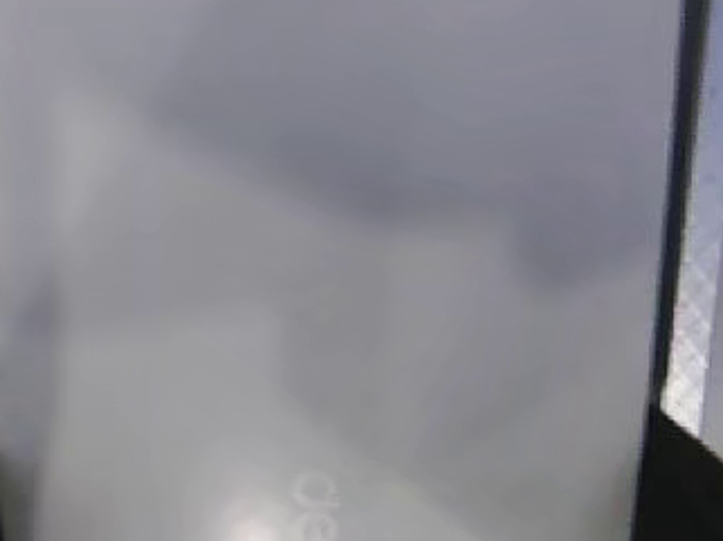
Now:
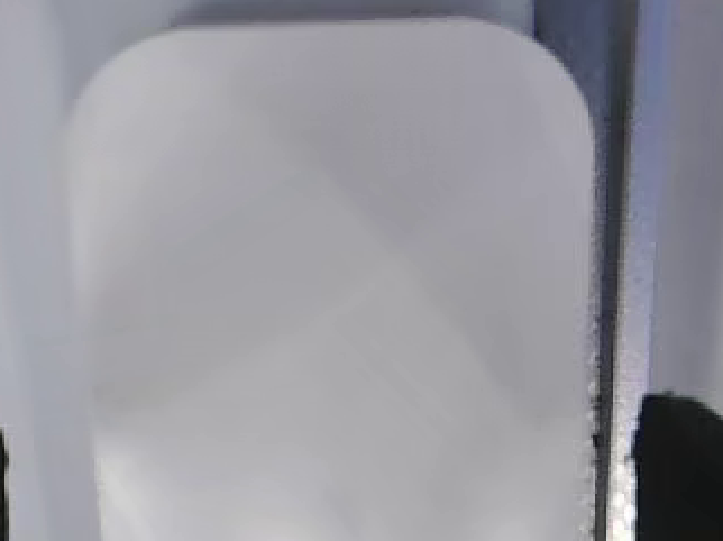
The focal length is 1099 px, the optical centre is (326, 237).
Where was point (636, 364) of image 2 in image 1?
[701, 290]
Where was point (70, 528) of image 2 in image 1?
out of view
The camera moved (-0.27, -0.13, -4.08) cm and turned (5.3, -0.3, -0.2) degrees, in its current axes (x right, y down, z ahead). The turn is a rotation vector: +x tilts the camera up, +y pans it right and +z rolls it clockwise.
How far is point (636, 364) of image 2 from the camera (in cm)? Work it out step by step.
Same point in image 1: (701, 290)
Lens distortion: small
Without the rotation = (701, 290) rotated by (-5.3, 0.3, 0.2) degrees = (710, 394)
Shift in x = 710 - 636 = 74 px
Pixels from centre = 710 - 326 = 384 px
Depth = (focal length · move right - pixels from centre · move ahead) / shift = (1099 · (-0.27) - 384 · (-4.08)) / 74 = (-296.73 - (-1566.72)) / 74 = 1269.99 / 74 = 17.2 cm
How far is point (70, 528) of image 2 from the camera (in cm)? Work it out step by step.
Same point in image 1: out of view, so can't triangulate
Estimated depth ≈ 17.7 cm
